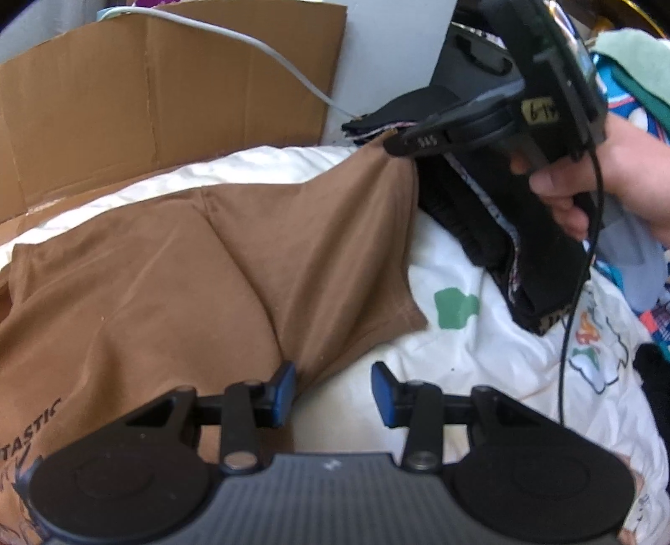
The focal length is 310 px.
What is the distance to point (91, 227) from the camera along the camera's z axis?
8.11 inches

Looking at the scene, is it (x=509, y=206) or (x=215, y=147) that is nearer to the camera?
(x=509, y=206)

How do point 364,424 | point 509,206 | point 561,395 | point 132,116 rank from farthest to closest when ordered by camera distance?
1. point 132,116
2. point 509,206
3. point 561,395
4. point 364,424

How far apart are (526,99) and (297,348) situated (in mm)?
177

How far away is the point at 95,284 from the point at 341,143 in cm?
34.3

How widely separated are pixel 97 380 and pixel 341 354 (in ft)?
0.474

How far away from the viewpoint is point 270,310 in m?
0.189

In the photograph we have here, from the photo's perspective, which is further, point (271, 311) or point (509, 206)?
point (509, 206)

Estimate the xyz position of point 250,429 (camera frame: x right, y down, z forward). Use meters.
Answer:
(-0.020, 0.035, 0.069)

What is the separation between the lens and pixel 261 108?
0.343 meters

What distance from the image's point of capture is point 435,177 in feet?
0.806

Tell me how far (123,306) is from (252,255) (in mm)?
99

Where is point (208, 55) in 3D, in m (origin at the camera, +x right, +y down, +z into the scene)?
(-0.153, -0.287, 0.273)

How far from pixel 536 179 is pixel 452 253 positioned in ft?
0.401

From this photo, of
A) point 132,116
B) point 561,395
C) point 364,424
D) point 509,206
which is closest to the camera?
point 364,424

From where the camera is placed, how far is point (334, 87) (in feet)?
1.071

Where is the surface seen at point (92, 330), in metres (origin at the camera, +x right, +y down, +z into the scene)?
(-0.149, 0.026, 0.146)

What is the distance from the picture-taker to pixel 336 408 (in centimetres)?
15.7

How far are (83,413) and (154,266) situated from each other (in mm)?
113

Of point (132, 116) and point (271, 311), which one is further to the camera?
point (132, 116)

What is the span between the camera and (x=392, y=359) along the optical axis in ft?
0.600

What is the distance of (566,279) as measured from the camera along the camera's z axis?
0.225 metres

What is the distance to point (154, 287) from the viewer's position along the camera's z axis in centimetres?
17.7
